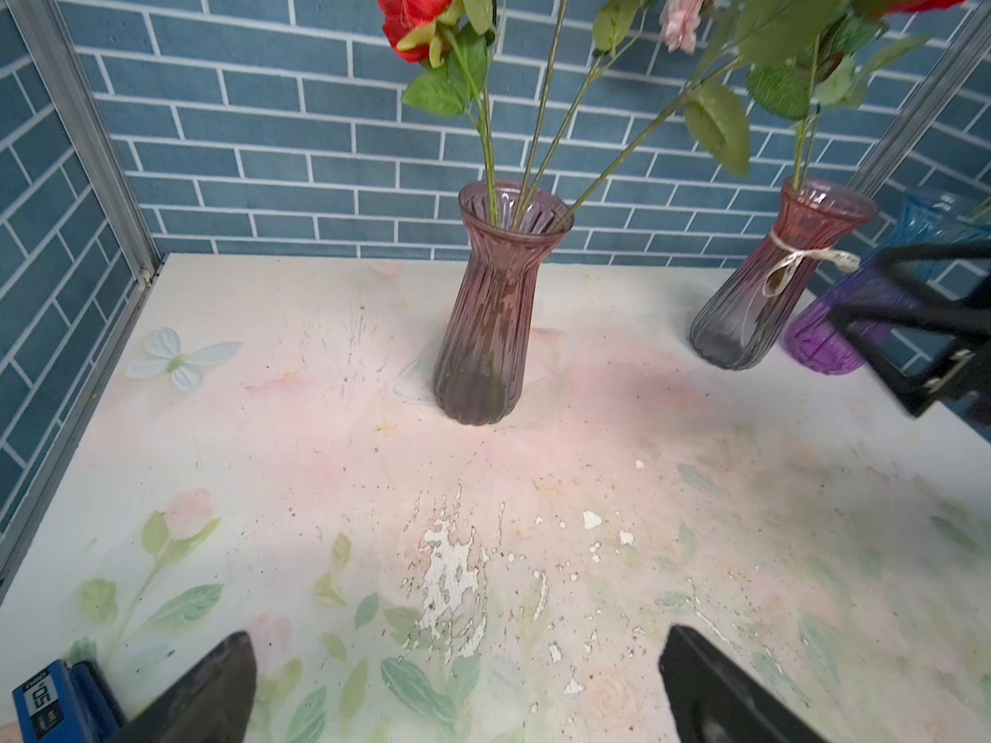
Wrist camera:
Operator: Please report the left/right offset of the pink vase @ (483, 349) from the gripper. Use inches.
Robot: right by 1.2 in
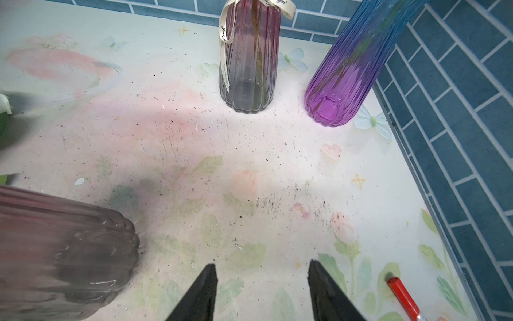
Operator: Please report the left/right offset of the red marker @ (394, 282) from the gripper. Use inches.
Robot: right by 7.2 in
